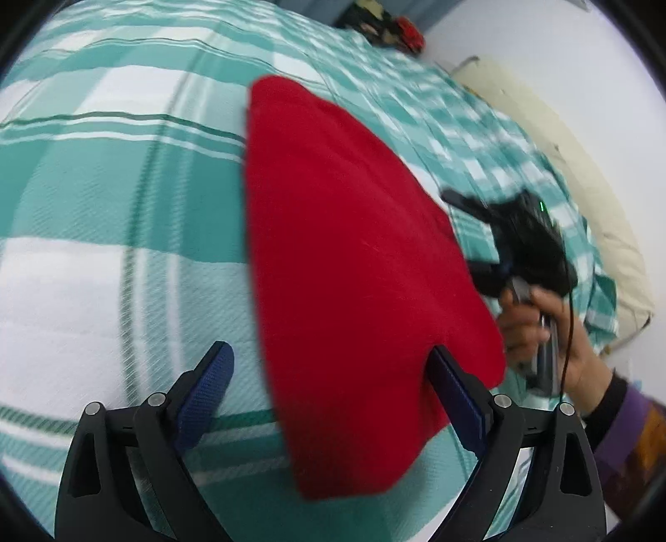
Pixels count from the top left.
Comparing how far the folded red garment at (x=341, y=250) and pixel (x=241, y=452) are from the camera, the farther is the folded red garment at (x=341, y=250).
In this image, the depth of pixel (x=223, y=330) is roughly 3.3 inches.
distance from the folded red garment at (x=341, y=250) to pixel (x=170, y=135) is roughly 4.4 inches
Pixel (x=523, y=224) and pixel (x=417, y=365) are 5.8 inches apart.
